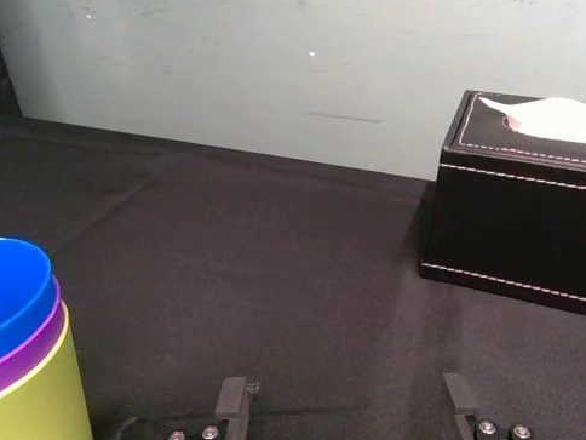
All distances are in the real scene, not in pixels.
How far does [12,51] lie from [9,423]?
3.162ft

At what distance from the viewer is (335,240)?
0.367 metres

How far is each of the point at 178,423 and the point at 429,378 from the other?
0.133 m

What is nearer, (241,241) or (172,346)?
(172,346)

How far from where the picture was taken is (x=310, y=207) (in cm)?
40.9

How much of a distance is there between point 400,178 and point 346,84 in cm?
30.4

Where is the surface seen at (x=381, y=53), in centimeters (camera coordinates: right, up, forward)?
(12.5, 23.1, 66.8)

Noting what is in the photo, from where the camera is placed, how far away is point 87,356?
271 millimetres

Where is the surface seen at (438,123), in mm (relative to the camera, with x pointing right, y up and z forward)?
(211, 139, 684)

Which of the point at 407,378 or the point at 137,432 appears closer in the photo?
the point at 137,432

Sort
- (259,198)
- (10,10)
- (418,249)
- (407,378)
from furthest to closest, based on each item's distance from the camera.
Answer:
(10,10)
(259,198)
(418,249)
(407,378)

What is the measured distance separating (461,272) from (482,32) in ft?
1.392

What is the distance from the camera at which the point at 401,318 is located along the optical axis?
0.962 ft

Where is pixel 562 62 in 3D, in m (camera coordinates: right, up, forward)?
(0.338, 0.198, 0.588)

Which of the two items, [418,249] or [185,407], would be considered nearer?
[185,407]

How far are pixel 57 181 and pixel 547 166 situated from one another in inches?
16.21

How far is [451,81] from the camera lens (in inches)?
25.57

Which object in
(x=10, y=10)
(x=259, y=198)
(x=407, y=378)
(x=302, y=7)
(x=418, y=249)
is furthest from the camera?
(x=10, y=10)

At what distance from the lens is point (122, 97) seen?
0.884 m

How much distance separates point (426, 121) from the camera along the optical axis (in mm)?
689

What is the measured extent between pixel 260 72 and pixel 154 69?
0.661 ft

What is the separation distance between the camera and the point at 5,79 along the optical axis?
2.568 ft

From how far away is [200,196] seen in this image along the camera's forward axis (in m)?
0.428
